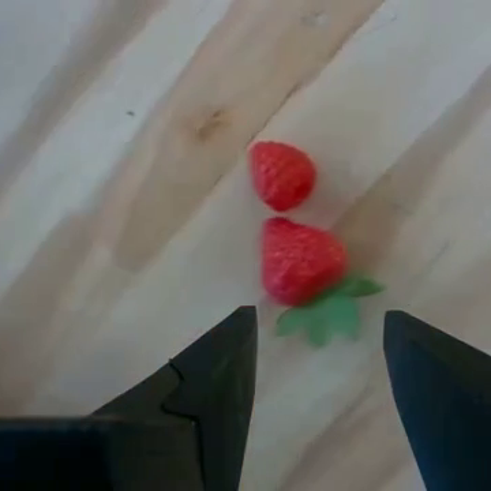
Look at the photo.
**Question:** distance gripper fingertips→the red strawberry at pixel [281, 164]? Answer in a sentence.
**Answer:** That's about 6.9 cm.

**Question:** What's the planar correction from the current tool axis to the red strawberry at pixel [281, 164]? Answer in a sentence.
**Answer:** It's 1.0 cm left and 3.0 cm up.

